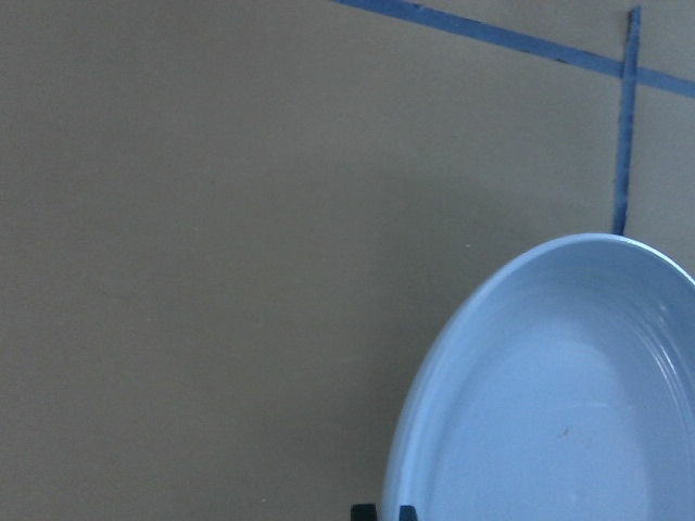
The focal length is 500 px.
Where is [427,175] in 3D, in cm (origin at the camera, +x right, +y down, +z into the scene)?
(4.1, -4.4, 25.6)

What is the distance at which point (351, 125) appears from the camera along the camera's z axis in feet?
0.807

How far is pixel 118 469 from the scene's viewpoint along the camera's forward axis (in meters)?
0.214

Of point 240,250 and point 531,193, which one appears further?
point 531,193

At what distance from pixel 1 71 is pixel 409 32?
0.606 feet

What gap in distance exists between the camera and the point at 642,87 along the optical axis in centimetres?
29.5

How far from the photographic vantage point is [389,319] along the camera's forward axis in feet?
0.815

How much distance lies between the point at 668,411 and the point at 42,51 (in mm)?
322

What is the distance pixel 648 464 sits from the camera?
0.760ft

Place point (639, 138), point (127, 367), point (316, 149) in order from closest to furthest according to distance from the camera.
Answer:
point (127, 367), point (316, 149), point (639, 138)

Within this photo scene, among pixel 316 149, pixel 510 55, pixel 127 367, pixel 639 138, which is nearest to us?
pixel 127 367

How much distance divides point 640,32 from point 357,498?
1.002 ft

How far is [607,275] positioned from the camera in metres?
0.220

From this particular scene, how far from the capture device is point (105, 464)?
0.213 meters

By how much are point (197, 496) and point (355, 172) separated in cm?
16.5

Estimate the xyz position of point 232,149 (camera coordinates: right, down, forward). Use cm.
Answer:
(-5.2, -5.2, 23.0)

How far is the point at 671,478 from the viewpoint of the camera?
0.763 ft

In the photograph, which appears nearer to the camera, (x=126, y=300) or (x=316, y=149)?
(x=126, y=300)

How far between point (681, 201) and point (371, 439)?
0.231m

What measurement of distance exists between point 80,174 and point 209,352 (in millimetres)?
94

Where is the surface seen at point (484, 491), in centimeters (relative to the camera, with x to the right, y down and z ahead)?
(5.5, 9.1, 20.1)

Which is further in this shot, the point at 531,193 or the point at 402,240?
the point at 531,193

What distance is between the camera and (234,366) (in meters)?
0.228
